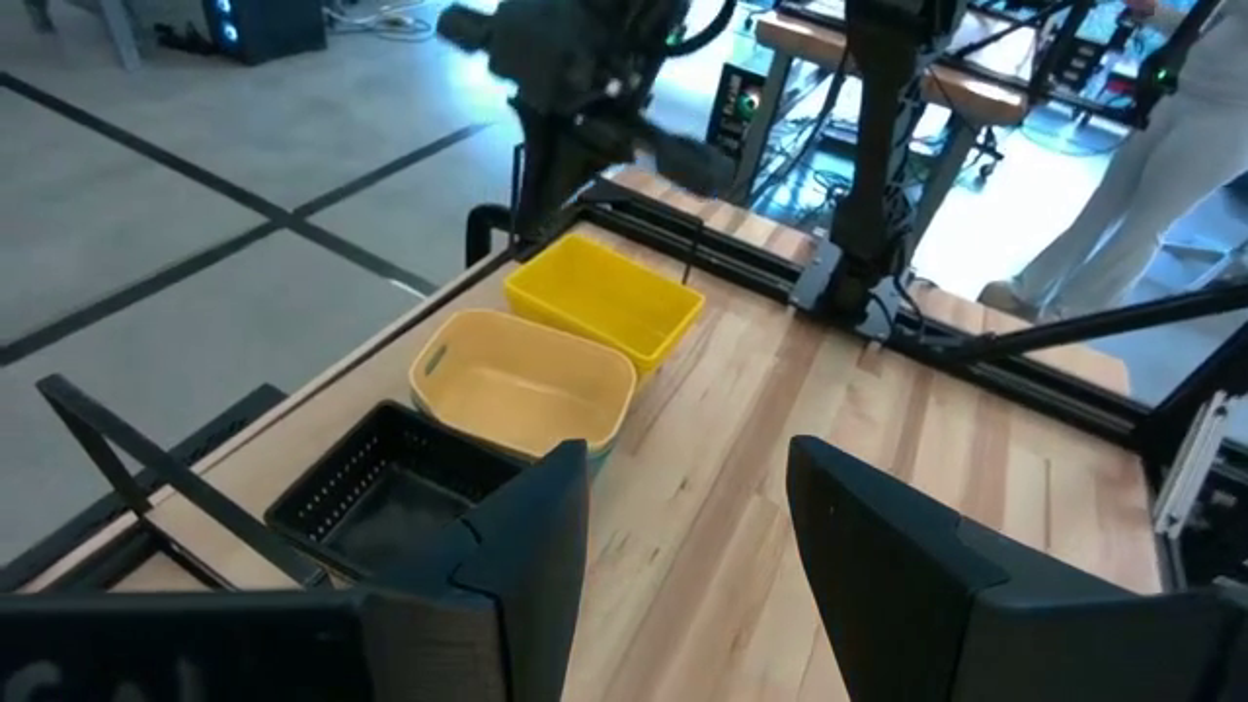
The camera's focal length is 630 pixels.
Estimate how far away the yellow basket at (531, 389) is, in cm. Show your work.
Real span ~ 16.6 cm
Opposite edges: (419, 353), (621, 420)
Apparent span = sqrt((621 - 419)**2 + (420 - 353)**2) = 213 px
Depth = focal length * real span / apparent span = 630 * 16.6 / 213 = 49.1 cm
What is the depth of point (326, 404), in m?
0.526
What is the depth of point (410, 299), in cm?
199.7
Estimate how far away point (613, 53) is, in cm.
29.8
